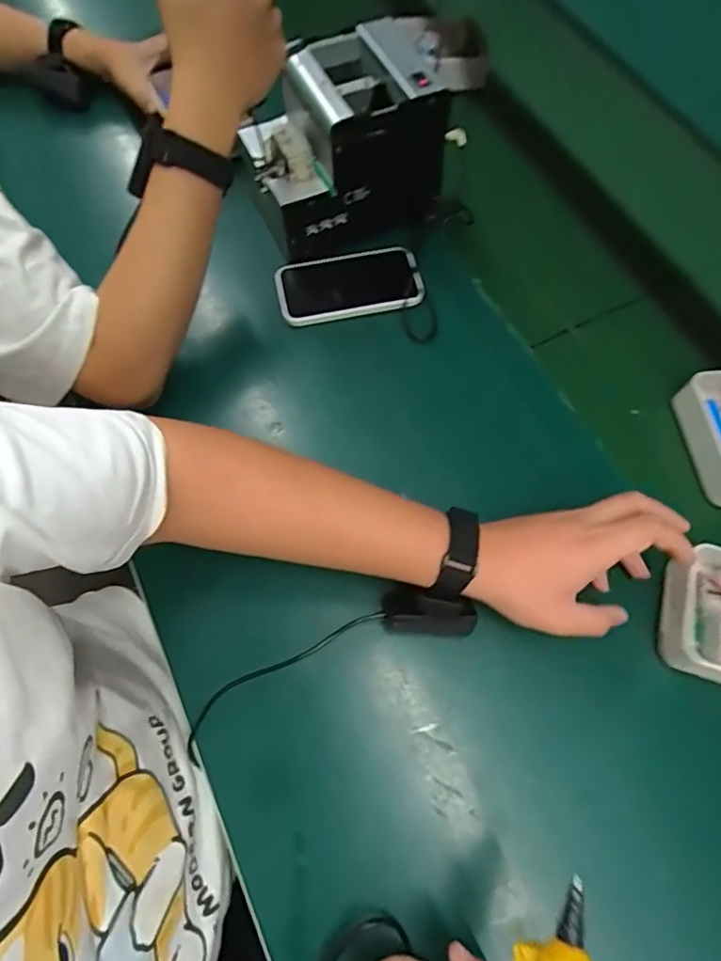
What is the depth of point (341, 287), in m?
0.56
